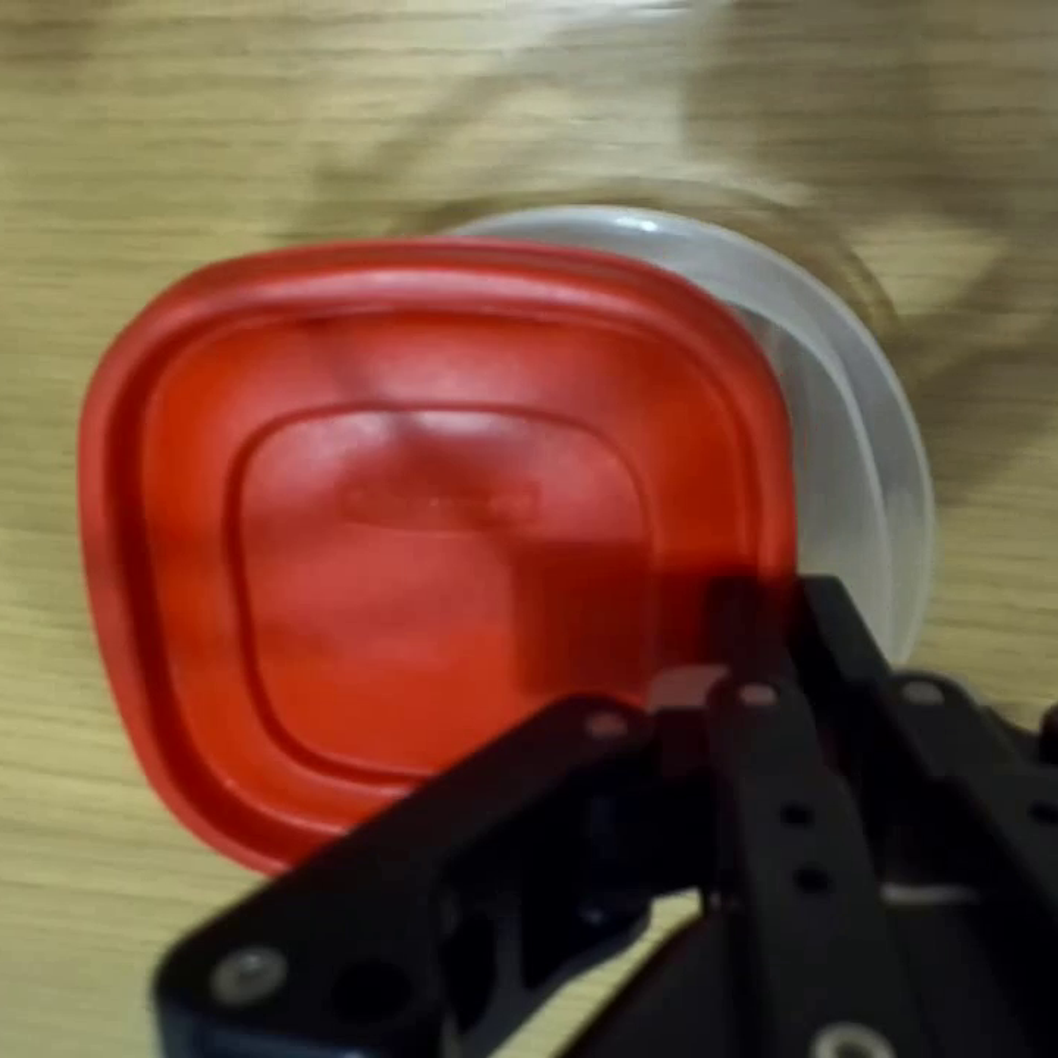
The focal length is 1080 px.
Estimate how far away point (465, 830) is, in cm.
10.1
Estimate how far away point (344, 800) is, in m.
0.191
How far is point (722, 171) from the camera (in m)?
0.228
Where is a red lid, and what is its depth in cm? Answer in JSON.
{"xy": [434, 438], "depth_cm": 16.5}
